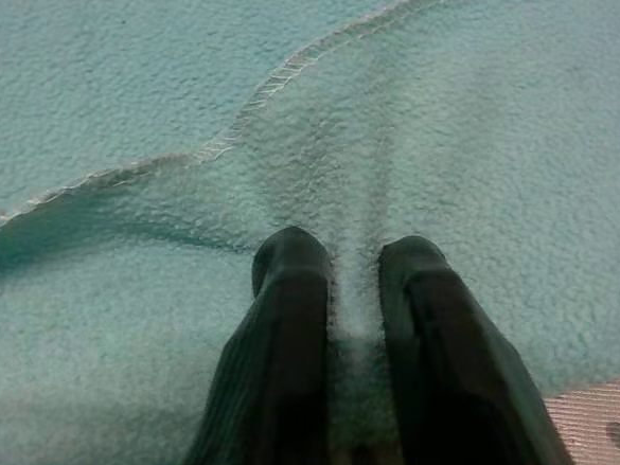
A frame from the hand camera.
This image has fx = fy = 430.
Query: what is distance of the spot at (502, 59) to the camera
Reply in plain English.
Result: I'd estimate 11.5 cm.
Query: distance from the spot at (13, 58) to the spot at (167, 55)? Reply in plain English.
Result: 3.6 cm or so.
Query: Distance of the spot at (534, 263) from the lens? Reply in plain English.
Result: Around 9.9 cm.
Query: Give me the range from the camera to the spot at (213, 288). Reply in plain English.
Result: Approximately 9.4 cm.
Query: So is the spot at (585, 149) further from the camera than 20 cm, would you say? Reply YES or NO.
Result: NO.
